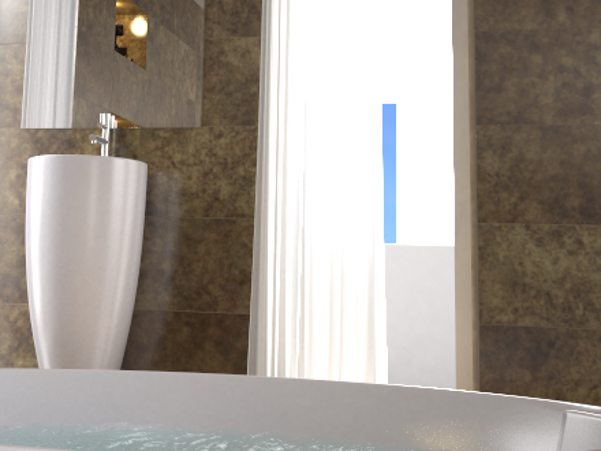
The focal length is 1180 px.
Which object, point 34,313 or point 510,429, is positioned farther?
point 34,313

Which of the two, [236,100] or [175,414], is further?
[236,100]

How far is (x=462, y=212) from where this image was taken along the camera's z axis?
4547 millimetres

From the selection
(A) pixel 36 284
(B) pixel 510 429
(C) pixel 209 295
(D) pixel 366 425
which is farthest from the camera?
(C) pixel 209 295

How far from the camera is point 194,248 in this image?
15.1 feet

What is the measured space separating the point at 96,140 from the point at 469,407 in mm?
2133

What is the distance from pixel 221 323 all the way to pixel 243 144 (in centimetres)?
69

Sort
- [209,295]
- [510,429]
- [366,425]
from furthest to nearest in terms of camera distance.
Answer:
[209,295] → [366,425] → [510,429]

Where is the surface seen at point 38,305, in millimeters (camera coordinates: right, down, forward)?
(-953, 291, 4308)

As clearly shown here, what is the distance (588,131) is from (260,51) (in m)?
1.25

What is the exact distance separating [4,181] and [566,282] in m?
2.20

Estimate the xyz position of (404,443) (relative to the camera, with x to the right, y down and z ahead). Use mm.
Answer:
(240, 506, 2957)

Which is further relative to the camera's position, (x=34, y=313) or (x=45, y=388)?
(x=34, y=313)

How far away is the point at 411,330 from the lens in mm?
7019

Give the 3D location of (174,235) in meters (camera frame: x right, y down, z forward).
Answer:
(-0.49, 0.04, 4.63)

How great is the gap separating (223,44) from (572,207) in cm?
144

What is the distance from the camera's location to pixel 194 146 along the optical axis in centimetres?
464

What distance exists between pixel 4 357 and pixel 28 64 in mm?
1187

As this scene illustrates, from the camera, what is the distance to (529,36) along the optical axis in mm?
4440

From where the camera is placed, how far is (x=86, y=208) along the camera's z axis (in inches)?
167

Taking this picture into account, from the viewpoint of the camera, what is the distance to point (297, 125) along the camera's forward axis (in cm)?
453

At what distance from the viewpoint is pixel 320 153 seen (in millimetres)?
4522

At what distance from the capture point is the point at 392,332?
23.1 feet
